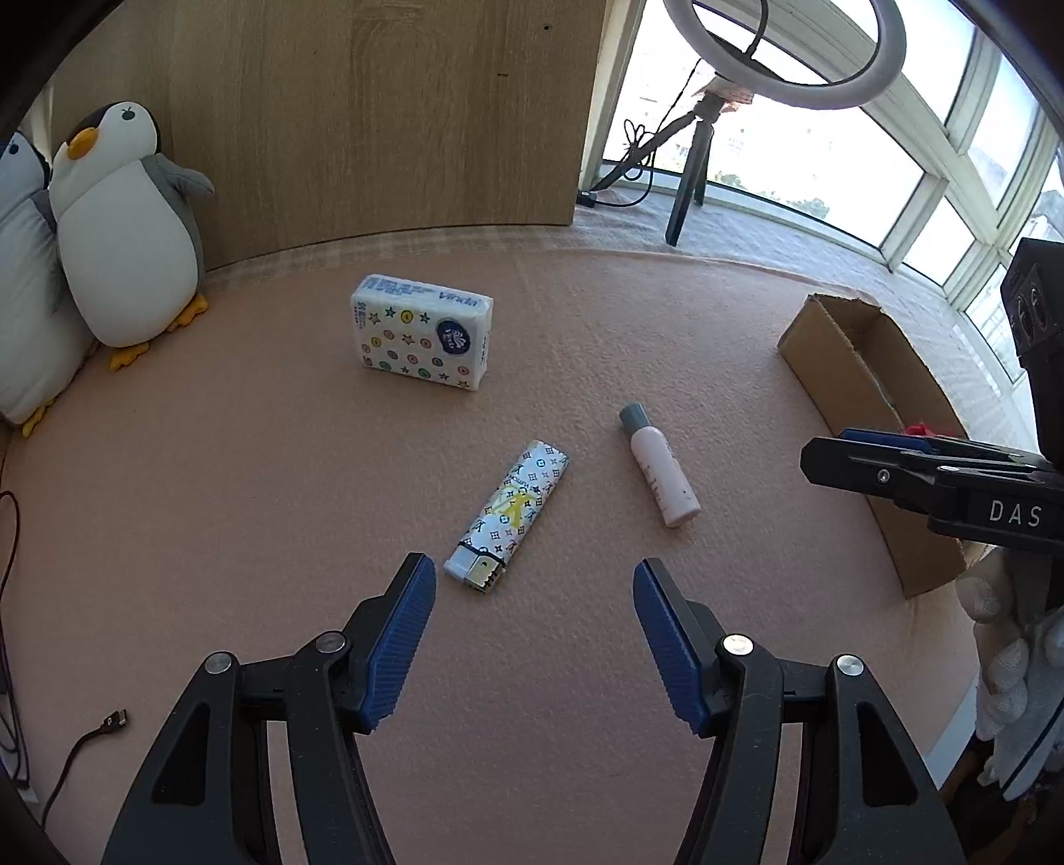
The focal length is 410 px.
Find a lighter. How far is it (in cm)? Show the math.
Location: (482, 557)
Opposite edges: (488, 502), (528, 528)
Span in pixels = sqrt((528 - 488)**2 + (528 - 502)**2) = 48 px
True span ~ 2.2 cm
Depth = focal length * true span / span in pixels = 410 * 2.2 / 48 = 18.8 cm
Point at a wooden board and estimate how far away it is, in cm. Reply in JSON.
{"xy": [459, 145], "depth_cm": 27.4}
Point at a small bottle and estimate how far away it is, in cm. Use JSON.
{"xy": [666, 478], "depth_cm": 20.1}
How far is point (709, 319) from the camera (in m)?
0.31
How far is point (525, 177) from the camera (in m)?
0.31
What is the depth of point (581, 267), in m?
0.32
